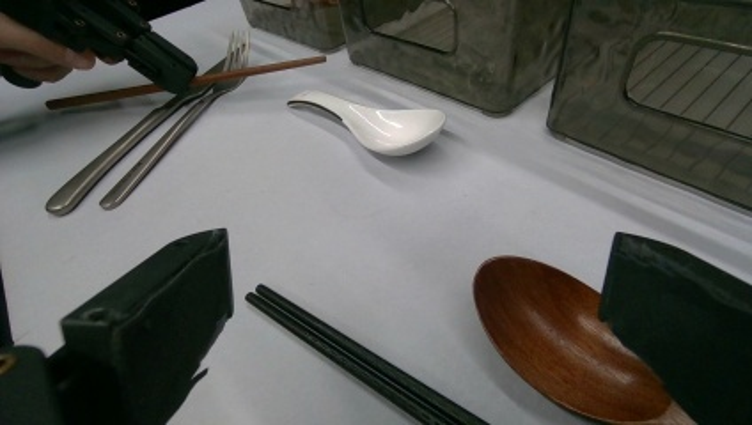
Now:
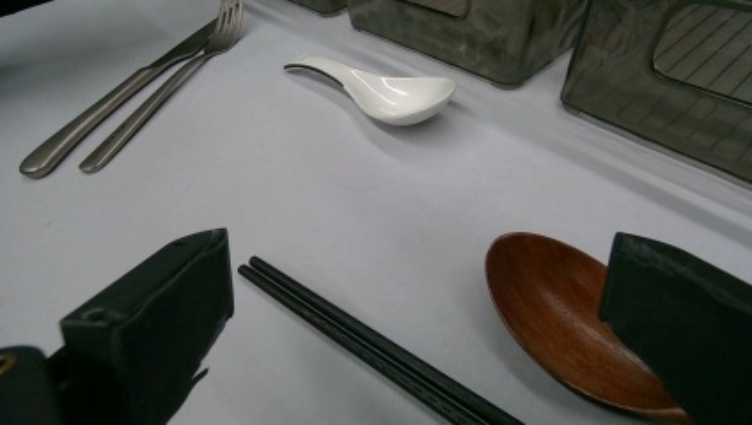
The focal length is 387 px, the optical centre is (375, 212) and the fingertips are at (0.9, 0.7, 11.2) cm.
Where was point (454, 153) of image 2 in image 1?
[448, 180]
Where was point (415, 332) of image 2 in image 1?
[410, 352]
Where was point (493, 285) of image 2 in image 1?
[481, 307]
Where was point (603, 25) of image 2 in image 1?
[581, 58]
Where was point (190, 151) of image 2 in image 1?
[200, 186]
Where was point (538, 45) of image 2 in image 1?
[524, 75]
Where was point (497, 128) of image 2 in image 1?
[488, 155]
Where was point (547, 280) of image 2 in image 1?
[532, 301]
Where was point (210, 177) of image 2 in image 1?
[219, 210]
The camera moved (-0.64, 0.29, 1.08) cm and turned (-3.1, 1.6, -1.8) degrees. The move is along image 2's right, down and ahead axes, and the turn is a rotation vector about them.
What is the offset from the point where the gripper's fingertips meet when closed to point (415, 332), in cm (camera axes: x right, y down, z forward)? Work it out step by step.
Match in image 1: (410, 352)
Lens distortion: small, but the parallax is too slight for a reliable depth
Depth by eye: about 13.2 cm
Right of the camera = (x - centre x) * depth / focal length = (415 - 375) * 13.2 / 387 = 1.4 cm
Down from the camera = (y - centre y) * depth / focal length = (332 - 212) * 13.2 / 387 = 4.1 cm
Offset = (right, down, depth) - fingertips = (1.4, 4.1, 13.2) - (0.9, 0.7, 11.2) = (0.5, 3.4, 2.0) cm
Between the fingers? no
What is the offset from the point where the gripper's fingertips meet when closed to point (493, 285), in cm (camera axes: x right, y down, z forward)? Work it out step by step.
Match in image 1: (481, 307)
Lens distortion: small
With the camera's turn undone = (481, 307) rotated by (3.1, -1.6, 1.8) degrees = (466, 288)
Disparity in x = 466 - 493 = -27 px
Pixels from centre = 466 - 375 = 91 px
Depth = (focal length * move right - pixels from centre * move ahead) / disparity = (387 * (-0.64) - 91 * 1.08) / (-27) = (-247.68 - 98.28) / (-27) = -345.96 / (-27) = 12.8 cm
Right of the camera = (x - centre x) * depth / focal length = (493 - 375) * 12.8 / 387 = 3.9 cm
Down from the camera = (y - centre y) * depth / focal length = (285 - 212) * 12.8 / 387 = 2.4 cm
Offset = (right, down, depth) - fingertips = (3.9, 2.4, 12.8) - (0.9, 0.7, 11.2) = (3.0, 1.7, 1.6) cm
Between the fingers? no
